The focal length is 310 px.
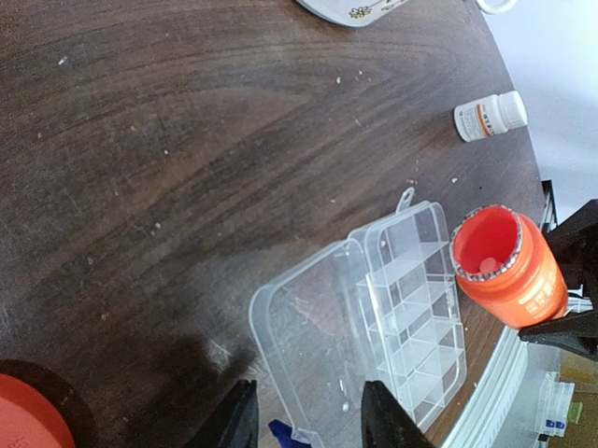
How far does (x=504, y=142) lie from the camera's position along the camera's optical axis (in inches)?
12.73

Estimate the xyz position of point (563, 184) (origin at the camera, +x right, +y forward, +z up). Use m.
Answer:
(0.503, 0.471, 0.097)

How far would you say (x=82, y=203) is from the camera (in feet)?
0.270

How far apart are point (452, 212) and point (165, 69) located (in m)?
0.205

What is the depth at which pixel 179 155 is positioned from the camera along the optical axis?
10.3cm

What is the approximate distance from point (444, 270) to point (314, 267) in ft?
0.301

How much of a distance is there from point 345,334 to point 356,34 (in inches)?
6.84

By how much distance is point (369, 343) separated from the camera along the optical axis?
148mm

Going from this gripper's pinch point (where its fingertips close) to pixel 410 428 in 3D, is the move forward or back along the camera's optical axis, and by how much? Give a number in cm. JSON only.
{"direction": "back", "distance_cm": 3.0}

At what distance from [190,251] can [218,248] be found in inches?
0.42

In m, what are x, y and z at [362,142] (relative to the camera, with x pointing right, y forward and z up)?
(0.029, 0.160, 0.048)

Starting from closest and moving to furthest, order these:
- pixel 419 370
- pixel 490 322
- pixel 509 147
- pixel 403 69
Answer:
pixel 419 370, pixel 403 69, pixel 490 322, pixel 509 147

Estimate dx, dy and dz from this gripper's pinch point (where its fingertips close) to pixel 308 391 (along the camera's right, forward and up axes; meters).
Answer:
(0.000, 0.035, -0.017)

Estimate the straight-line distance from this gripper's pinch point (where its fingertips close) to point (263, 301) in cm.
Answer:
4.0

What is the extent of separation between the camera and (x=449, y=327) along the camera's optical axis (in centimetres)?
17.9

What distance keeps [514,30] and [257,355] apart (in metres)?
0.638

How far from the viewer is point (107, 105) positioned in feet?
0.286

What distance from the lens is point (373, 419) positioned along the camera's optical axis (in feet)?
0.239

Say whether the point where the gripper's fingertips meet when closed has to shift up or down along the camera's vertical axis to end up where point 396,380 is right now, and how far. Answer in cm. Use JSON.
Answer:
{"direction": "down", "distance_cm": 2.8}

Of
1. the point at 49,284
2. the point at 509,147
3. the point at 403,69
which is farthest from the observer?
the point at 509,147

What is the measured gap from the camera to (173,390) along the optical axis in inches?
3.72

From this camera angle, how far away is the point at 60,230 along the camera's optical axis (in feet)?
0.254

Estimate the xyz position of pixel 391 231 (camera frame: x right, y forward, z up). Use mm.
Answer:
(42, 153, 1)

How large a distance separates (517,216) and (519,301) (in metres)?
0.043

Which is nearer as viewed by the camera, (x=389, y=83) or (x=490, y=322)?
(x=389, y=83)

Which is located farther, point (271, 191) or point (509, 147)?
point (509, 147)
